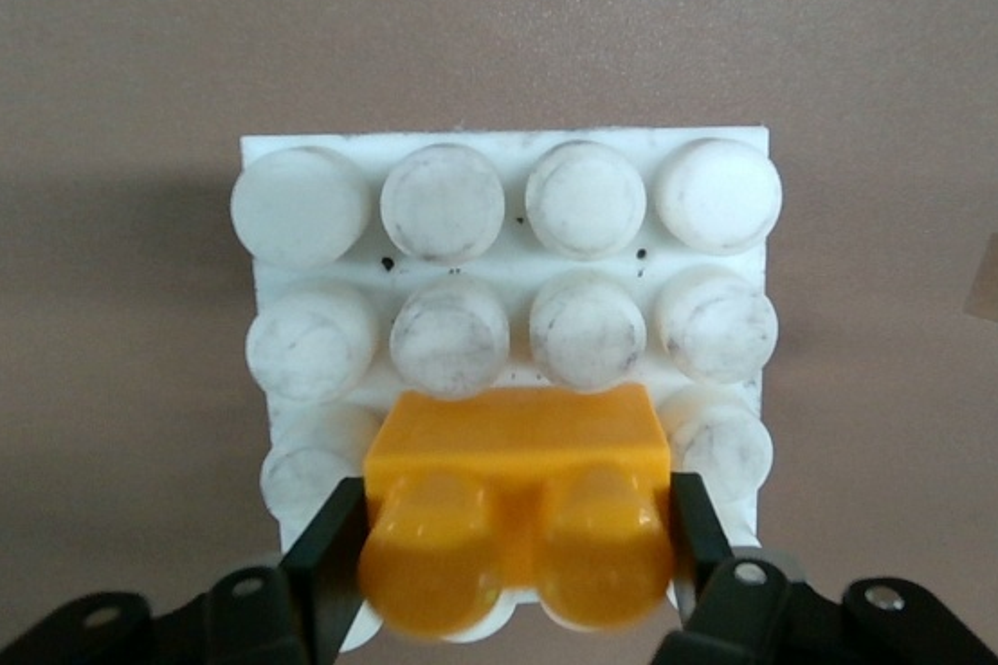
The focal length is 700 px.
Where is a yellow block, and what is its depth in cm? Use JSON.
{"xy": [503, 489], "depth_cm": 13.7}
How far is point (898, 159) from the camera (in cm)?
18.0
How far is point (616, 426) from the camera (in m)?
0.152
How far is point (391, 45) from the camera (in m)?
0.165
